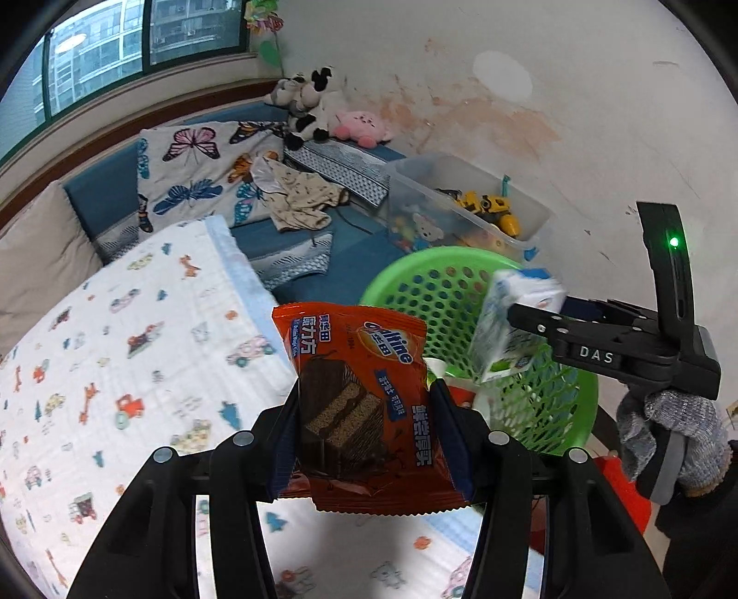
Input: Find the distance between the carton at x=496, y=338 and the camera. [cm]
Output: About 22.1 centimetres from the camera.
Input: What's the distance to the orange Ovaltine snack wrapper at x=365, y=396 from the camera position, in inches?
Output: Maybe 3.9 inches.
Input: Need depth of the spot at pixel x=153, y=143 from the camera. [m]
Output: About 0.634 metres.
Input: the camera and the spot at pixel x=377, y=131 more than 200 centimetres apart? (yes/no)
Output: No.
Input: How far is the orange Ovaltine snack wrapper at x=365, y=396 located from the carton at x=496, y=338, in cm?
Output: Straight line: 16.3 centimetres.
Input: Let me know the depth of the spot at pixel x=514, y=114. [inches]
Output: About 23.2 inches.
